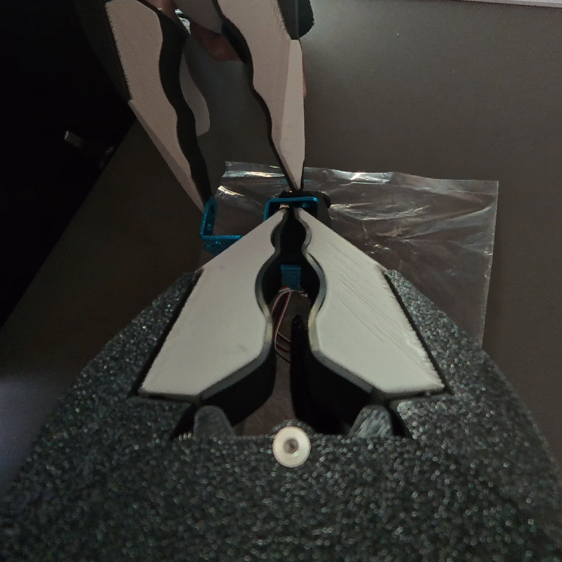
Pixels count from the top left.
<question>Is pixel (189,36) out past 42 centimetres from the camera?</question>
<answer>No</answer>
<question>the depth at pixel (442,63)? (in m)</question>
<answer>0.186 metres</answer>
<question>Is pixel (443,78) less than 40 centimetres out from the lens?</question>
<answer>Yes</answer>
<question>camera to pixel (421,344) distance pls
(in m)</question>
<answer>0.074 metres</answer>
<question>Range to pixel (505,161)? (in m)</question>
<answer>0.170 metres</answer>
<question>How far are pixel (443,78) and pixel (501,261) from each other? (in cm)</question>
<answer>12.2 centimetres</answer>
